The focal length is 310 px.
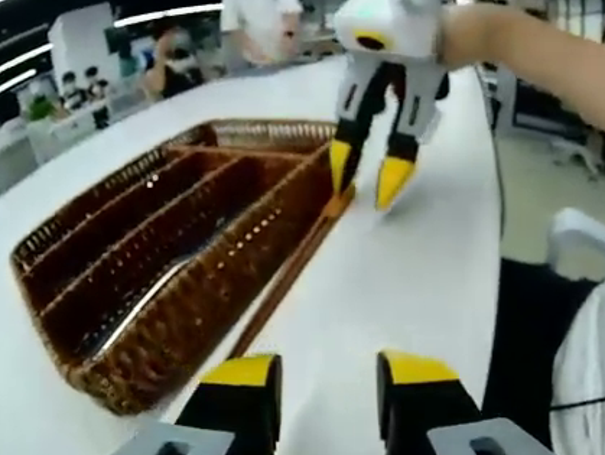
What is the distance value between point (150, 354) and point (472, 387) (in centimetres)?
17.7

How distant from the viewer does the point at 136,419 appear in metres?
0.136

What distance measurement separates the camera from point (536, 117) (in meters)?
2.005

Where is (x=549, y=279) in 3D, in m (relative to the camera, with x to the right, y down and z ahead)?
(0.332, 0.071, 0.310)

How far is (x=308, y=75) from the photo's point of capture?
100.8 centimetres

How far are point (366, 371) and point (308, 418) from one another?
0.135 ft

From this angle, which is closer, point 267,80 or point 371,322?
point 371,322

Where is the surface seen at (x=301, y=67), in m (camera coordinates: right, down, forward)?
(-0.013, -0.716, 1.238)

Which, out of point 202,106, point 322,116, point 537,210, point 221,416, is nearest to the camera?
point 221,416

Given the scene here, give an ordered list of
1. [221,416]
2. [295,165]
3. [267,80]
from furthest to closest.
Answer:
[267,80], [295,165], [221,416]

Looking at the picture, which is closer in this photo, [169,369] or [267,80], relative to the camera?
[169,369]

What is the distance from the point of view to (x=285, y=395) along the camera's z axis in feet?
0.488

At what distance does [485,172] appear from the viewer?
12.35 inches

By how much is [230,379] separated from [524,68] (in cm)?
33.6

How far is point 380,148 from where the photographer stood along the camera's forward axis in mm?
396

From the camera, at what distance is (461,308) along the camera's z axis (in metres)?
0.176

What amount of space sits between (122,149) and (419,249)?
65.4 cm

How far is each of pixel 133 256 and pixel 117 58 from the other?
4027 mm

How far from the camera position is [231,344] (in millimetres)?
179

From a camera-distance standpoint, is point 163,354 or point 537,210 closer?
point 163,354

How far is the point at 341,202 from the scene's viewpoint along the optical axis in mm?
282

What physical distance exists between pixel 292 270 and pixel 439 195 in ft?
0.556

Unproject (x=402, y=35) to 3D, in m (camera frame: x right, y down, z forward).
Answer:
(0.067, -0.132, 0.172)
